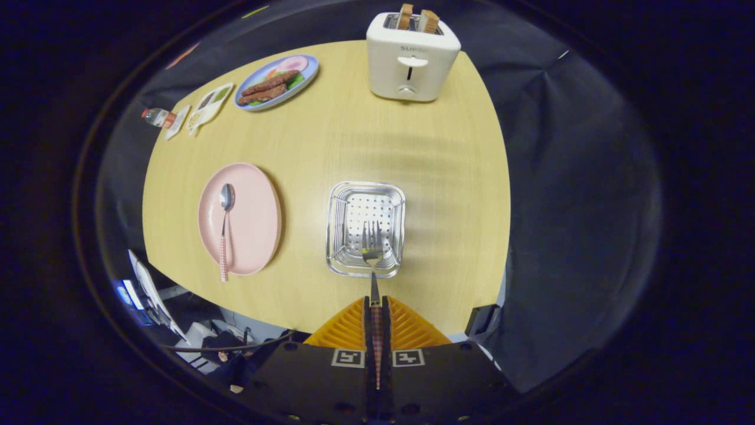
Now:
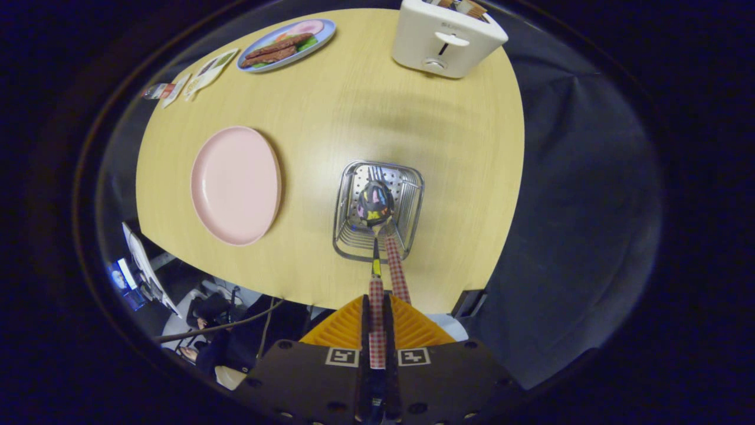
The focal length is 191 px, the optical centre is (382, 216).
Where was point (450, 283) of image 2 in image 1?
[458, 301]
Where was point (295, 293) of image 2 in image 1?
[302, 321]
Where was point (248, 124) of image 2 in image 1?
[249, 161]
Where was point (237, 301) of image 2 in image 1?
[249, 338]
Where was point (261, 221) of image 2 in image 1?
[264, 251]
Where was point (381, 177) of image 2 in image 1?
[372, 203]
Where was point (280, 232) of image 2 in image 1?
[283, 261]
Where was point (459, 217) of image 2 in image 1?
[454, 235]
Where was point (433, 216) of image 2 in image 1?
[428, 236]
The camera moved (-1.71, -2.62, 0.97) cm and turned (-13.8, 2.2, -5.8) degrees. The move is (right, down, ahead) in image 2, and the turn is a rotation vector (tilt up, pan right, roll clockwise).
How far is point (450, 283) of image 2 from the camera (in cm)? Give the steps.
Same point in image 1: (458, 301)
Lens distortion: too large to triangulate
Depth ~ 30.4 cm
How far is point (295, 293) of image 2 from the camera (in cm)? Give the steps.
Same point in image 1: (302, 321)
Lens distortion: too large to triangulate
Depth ~ 29.7 cm
